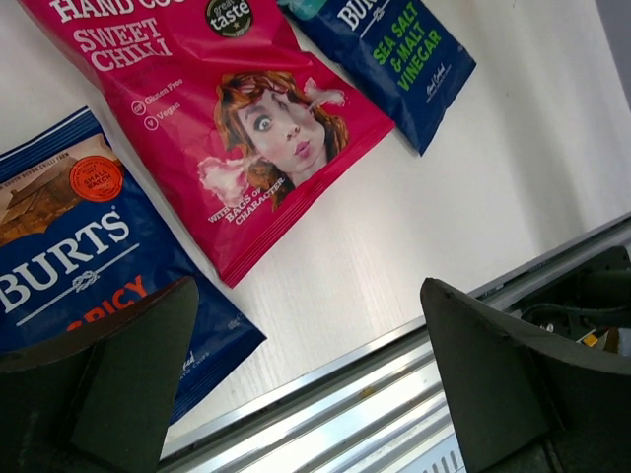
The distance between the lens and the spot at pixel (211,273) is 28.4 cm.
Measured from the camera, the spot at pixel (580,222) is 47.1 cm away.
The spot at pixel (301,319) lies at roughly 30.9 cm from the camera.
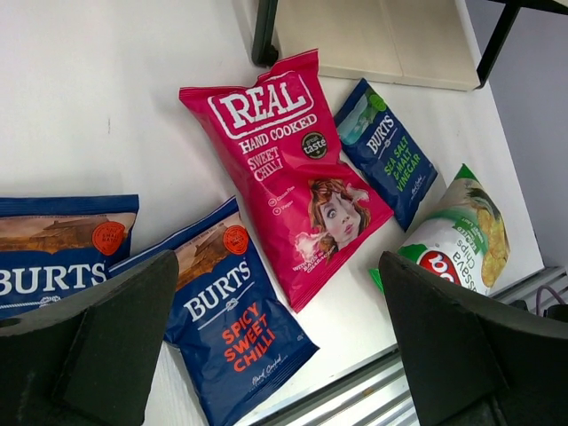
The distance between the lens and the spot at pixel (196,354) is 30.5 cm.
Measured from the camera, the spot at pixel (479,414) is 7.8 cm away.
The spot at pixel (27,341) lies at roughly 6.2 cm from the camera.
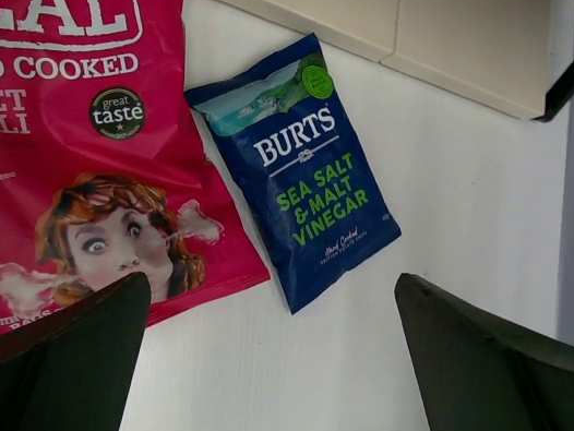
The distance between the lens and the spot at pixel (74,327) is 9.5 cm.
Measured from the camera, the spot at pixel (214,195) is 31.7 cm away.
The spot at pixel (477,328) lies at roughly 9.5 cm from the camera.
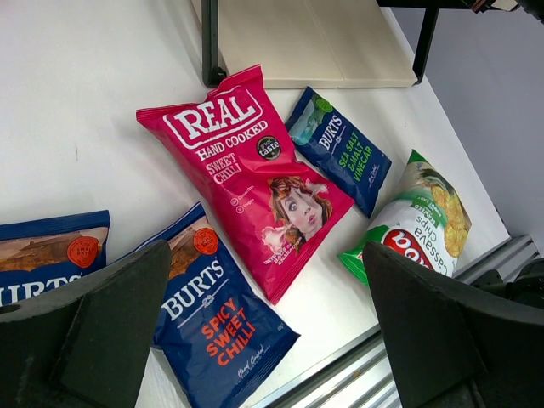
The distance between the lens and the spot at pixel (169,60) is 45.2 cm.
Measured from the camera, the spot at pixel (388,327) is 12.1 cm away.
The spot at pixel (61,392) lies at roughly 7.3 cm from the camera.
